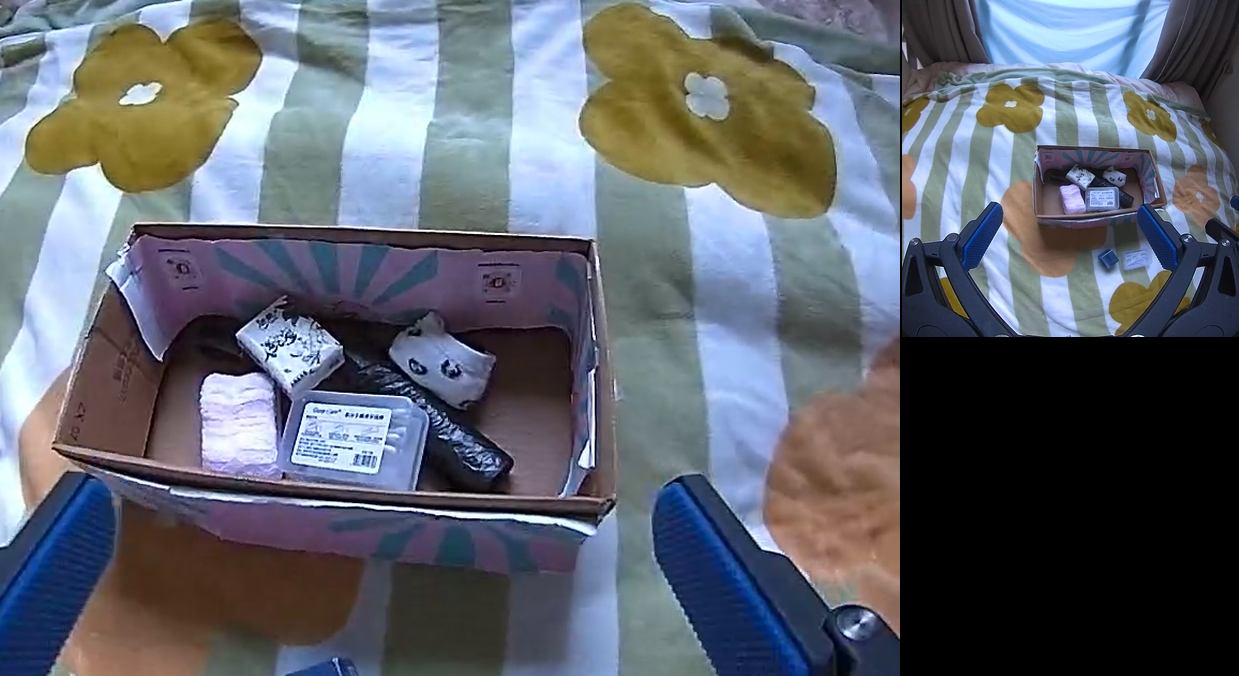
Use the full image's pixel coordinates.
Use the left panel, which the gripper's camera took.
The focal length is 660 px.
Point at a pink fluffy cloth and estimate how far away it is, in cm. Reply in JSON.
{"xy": [239, 423], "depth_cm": 41.6}
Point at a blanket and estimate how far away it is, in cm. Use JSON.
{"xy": [485, 101], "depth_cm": 57.0}
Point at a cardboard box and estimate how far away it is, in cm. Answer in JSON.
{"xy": [336, 530], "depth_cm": 35.2}
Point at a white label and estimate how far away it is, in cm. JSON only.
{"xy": [357, 439], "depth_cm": 38.9}
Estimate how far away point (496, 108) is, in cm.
56.2
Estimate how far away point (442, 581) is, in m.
0.374
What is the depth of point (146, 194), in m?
0.558
